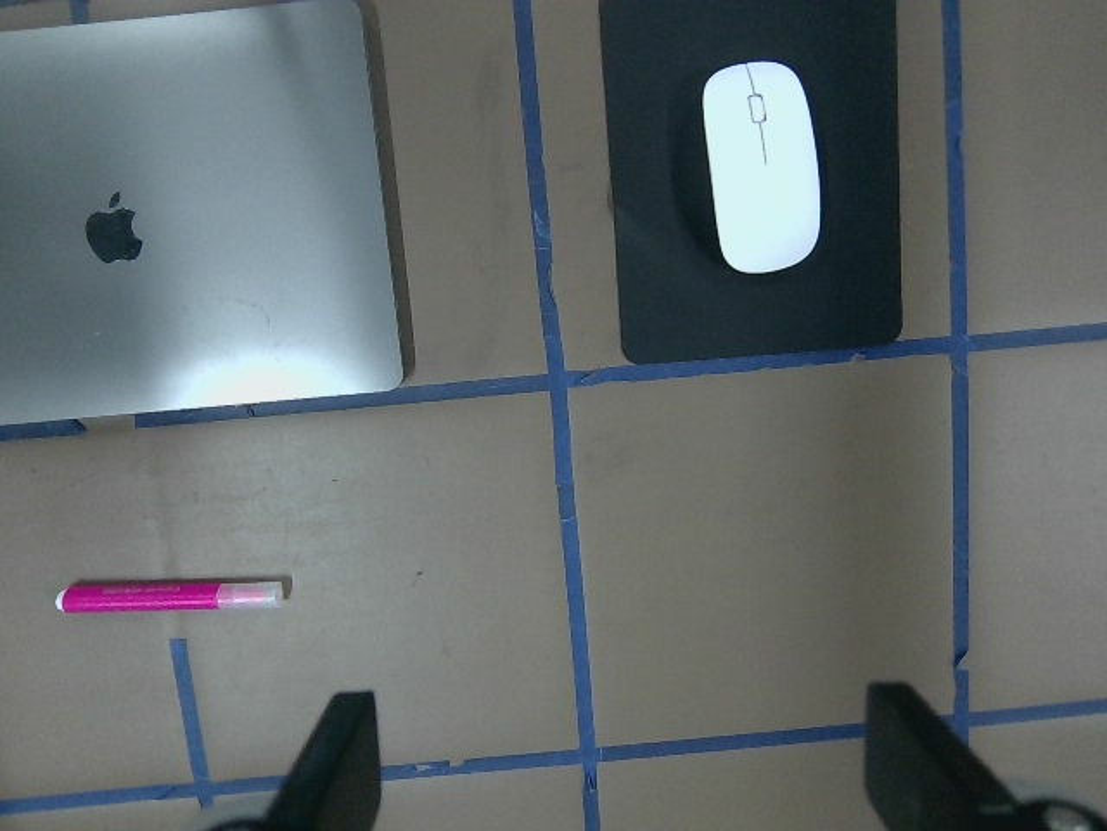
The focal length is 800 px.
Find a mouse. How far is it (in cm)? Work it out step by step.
Location: (761, 168)
Edges: (751, 63), (772, 272)
Span in the image = sqrt((772 - 751)**2 + (272 - 63)**2) = 210 px
Physical span ~ 11.2 cm
Distance = focal length * physical span / span in the image = 800 * 11.2 / 210 = 42.7 cm
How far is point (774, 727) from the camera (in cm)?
51.2
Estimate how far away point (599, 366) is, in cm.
47.5
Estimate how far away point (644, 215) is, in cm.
46.1
